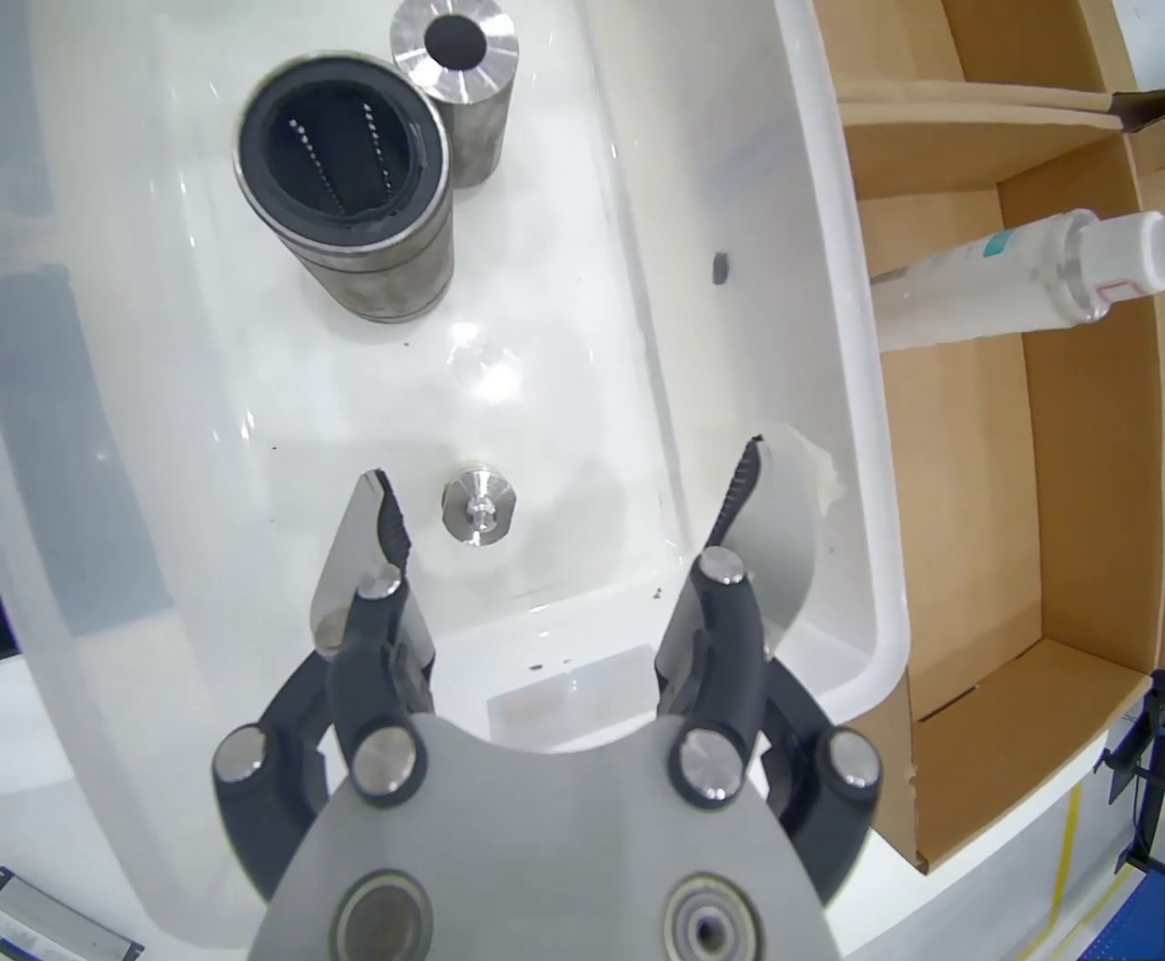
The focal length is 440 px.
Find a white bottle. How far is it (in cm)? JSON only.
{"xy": [1003, 271], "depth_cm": 14.2}
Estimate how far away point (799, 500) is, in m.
0.093
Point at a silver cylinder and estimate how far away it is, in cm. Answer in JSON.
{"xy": [460, 84], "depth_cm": 12.5}
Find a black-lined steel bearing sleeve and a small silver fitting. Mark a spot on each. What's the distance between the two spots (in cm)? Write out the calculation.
Black-lined steel bearing sleeve: pixel (349, 227), depth ≈ 10.5 cm
Small silver fitting: pixel (479, 511), depth ≈ 18.1 cm
Difference in the image plane ≈ 8.0 cm
Depth difference = 18.1 - 10.5 = 7.6 cm
Total distance = sqrt(difference in the image plane^2 + depth difference^2) = sqrt(8.0^2 + 7.6^2) = 11.0 cm
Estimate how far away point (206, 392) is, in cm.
16.0
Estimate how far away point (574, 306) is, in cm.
19.0
